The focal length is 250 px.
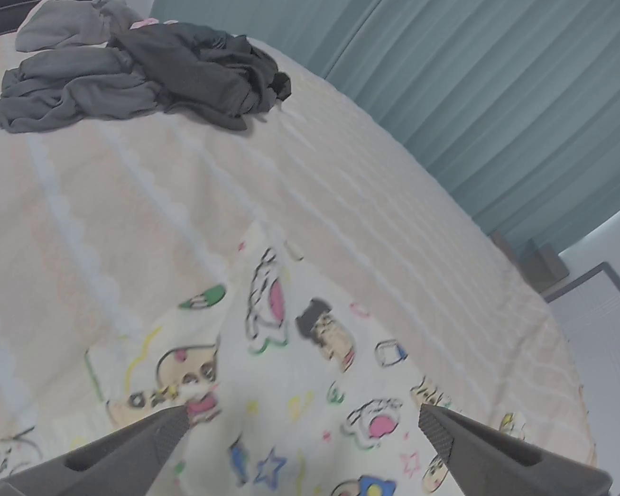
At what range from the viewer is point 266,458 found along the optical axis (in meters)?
0.107

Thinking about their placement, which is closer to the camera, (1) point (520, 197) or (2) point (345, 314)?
(2) point (345, 314)

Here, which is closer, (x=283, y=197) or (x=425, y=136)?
(x=283, y=197)

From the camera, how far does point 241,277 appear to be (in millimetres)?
163

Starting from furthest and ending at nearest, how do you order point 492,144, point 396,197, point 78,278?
point 492,144 > point 396,197 > point 78,278

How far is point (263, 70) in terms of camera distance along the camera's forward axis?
1.200 ft

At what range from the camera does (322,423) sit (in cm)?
14.4

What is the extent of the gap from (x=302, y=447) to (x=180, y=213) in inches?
7.95

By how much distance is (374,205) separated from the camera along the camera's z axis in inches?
16.52

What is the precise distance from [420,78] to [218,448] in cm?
153.4

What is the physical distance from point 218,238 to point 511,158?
1.522 m

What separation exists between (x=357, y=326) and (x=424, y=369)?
0.117 m

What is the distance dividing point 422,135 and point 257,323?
56.39 inches

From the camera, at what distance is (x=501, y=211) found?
1.224 meters

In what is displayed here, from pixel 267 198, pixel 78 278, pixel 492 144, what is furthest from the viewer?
pixel 492 144

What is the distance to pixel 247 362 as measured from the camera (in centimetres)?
12.5

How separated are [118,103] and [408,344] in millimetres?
424

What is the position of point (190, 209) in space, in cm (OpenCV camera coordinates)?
(-10.2, -3.5, 20.1)

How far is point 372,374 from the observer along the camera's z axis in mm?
190

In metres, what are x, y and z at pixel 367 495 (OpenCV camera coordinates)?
(0.045, 0.176, 0.120)

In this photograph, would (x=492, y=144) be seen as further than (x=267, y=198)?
Yes

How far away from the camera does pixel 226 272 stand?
18.3 centimetres

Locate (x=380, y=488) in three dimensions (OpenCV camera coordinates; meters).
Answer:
(0.056, 0.178, 0.127)
